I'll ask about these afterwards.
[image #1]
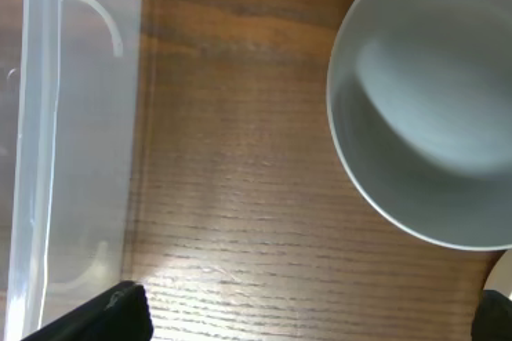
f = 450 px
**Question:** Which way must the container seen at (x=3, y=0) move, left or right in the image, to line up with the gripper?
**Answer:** right

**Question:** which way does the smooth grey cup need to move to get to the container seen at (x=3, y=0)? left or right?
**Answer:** left

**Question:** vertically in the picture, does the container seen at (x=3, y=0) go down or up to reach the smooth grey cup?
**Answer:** down

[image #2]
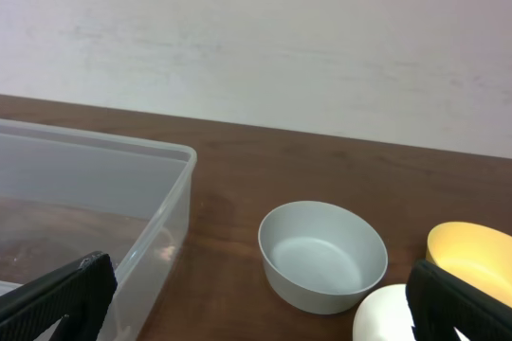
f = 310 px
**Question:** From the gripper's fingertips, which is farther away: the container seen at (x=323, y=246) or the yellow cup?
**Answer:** the yellow cup

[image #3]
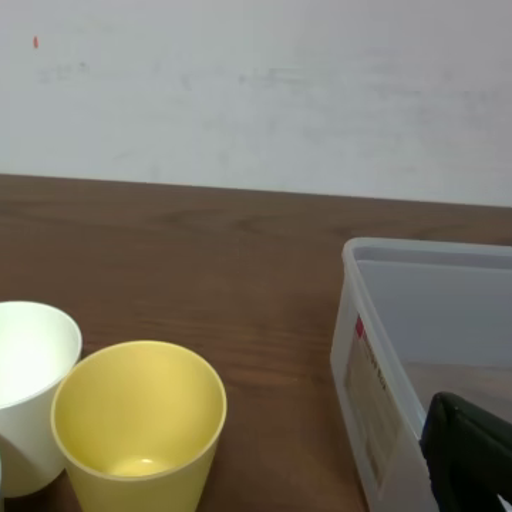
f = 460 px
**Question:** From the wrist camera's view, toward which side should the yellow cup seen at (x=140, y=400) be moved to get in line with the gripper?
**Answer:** right

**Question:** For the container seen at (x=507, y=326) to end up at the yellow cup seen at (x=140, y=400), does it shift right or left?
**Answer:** left

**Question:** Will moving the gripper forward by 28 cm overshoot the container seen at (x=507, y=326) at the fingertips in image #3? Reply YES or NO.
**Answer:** YES

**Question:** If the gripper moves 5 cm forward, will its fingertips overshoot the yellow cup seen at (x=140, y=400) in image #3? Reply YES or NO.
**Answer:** NO

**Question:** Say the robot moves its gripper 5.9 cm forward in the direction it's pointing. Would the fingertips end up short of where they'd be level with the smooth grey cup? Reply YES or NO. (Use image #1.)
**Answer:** YES

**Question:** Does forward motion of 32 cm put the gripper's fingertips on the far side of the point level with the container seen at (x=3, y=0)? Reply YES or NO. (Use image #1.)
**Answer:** YES

